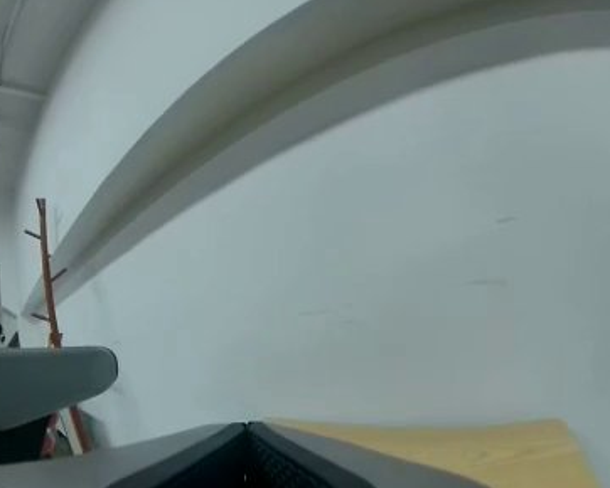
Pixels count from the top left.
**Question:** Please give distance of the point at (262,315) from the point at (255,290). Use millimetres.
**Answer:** 59

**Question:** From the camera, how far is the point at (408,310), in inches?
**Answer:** 16.7

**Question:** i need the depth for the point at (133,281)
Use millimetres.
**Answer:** 759

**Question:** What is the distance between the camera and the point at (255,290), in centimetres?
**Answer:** 55.0

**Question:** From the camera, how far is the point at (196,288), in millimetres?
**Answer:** 626

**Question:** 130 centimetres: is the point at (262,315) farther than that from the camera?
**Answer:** no

